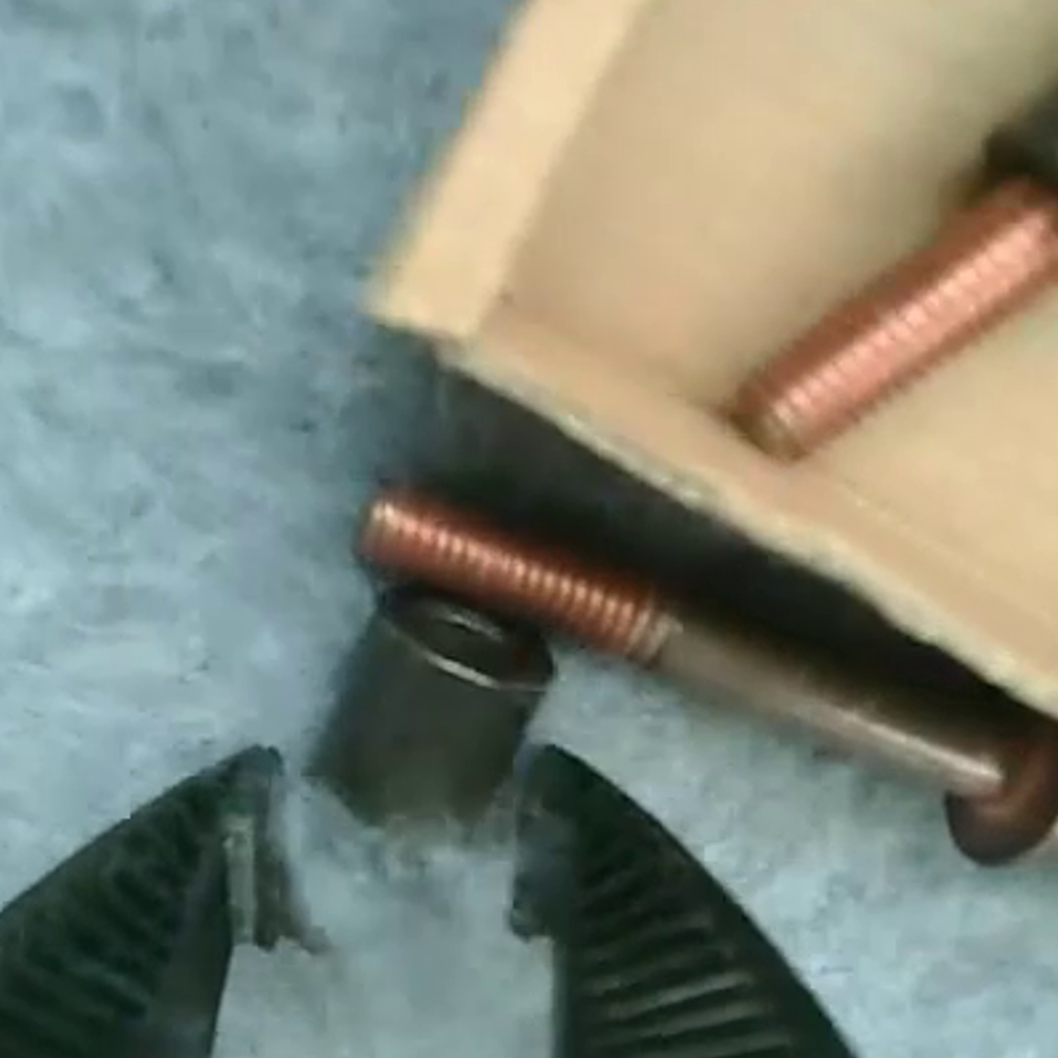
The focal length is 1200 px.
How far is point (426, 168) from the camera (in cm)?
10.4
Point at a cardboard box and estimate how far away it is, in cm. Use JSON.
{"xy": [663, 112], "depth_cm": 10.1}
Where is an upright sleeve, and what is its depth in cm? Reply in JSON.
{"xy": [437, 697], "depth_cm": 10.8}
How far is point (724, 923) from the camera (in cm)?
9.7
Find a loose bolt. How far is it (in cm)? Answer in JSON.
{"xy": [769, 684], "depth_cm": 11.0}
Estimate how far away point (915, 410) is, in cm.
10.7
